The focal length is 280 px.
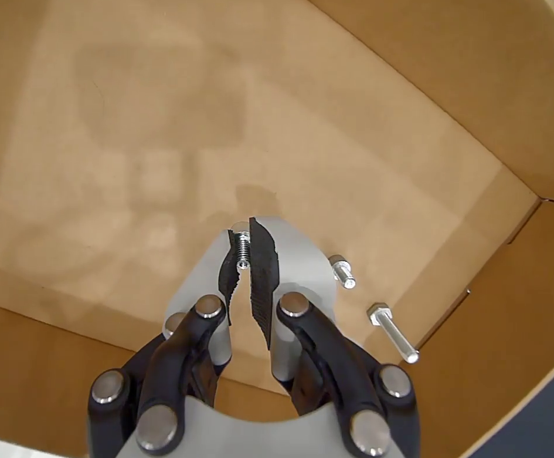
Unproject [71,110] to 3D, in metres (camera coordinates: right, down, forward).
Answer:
(-0.090, -0.051, 0.117)

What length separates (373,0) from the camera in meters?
0.099

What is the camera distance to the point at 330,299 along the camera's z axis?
96 millimetres

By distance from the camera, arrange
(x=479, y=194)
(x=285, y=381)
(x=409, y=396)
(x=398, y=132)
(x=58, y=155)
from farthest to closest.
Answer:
(x=479, y=194) > (x=398, y=132) > (x=58, y=155) > (x=285, y=381) > (x=409, y=396)

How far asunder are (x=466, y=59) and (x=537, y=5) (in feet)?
0.104

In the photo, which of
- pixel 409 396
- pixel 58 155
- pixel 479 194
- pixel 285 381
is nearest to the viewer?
pixel 409 396

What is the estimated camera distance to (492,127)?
0.434 feet

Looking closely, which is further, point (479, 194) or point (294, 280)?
point (479, 194)

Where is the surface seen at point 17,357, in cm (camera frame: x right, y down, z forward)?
(-12.8, 6.3, 12.6)

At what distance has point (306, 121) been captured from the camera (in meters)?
0.133

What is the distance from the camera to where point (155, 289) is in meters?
0.153

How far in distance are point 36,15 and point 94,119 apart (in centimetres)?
4.3

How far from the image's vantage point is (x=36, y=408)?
4.40 inches

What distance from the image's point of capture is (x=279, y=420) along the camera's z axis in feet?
0.573

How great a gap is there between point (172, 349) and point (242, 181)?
0.287 ft

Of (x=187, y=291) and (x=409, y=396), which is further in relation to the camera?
(x=187, y=291)

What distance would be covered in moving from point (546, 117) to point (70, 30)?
192mm

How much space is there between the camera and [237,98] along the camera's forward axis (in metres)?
0.125

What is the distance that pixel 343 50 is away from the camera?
125 millimetres

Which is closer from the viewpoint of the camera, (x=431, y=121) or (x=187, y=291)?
(x=187, y=291)

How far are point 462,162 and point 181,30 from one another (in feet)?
0.502

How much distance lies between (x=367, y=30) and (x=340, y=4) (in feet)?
0.048

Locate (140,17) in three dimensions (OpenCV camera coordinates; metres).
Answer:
(-0.055, -0.084, 0.109)
